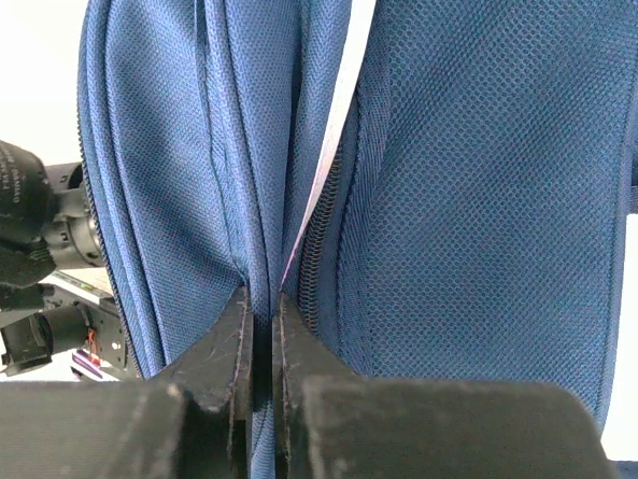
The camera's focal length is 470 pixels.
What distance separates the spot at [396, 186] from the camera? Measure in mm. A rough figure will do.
170 millimeters or so.
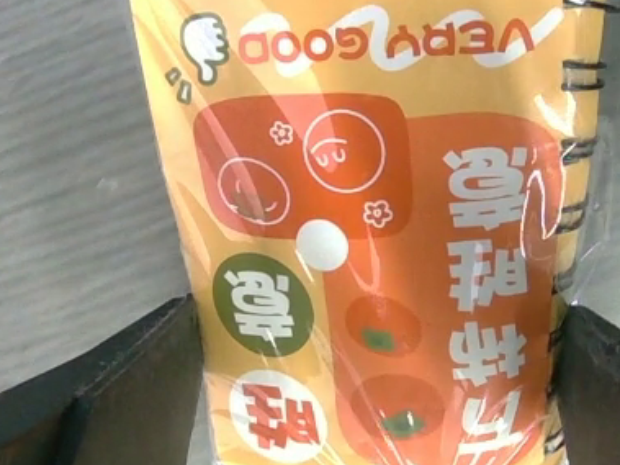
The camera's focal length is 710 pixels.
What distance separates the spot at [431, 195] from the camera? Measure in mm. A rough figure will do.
117 millimeters or so.
